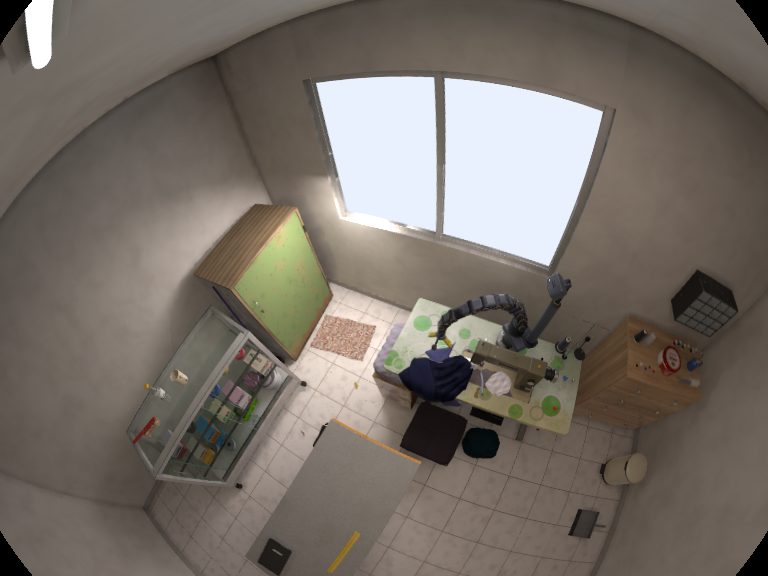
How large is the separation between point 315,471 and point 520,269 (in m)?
1.711

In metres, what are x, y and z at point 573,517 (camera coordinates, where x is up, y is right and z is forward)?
(-1.845, 1.524, 1.259)

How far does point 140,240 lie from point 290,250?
1177 millimetres

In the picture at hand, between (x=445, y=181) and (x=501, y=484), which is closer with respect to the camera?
(x=445, y=181)

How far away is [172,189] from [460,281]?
2220 mm

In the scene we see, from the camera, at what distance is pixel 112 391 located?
1247mm

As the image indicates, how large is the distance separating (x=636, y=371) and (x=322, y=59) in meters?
2.512

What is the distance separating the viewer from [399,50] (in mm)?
912

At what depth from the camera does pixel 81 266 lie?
945mm

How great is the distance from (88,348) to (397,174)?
245.4 cm

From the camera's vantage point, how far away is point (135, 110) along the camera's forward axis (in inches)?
36.77

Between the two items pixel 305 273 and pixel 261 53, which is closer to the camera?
pixel 261 53

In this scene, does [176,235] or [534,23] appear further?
[176,235]

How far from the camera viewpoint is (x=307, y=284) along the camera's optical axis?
2.391 metres

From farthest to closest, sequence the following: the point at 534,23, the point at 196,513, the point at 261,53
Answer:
the point at 196,513
the point at 261,53
the point at 534,23

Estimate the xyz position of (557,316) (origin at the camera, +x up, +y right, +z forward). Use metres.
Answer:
(-0.207, 1.263, 1.712)

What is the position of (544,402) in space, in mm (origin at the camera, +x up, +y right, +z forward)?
(-662, 928, 1300)

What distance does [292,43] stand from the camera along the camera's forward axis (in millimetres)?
1031

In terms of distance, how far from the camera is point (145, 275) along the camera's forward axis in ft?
4.693

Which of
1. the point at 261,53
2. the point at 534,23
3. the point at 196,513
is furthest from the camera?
the point at 196,513

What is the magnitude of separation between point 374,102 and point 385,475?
199.1cm

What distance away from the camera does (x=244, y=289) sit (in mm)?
1675

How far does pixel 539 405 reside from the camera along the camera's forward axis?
4.253 feet
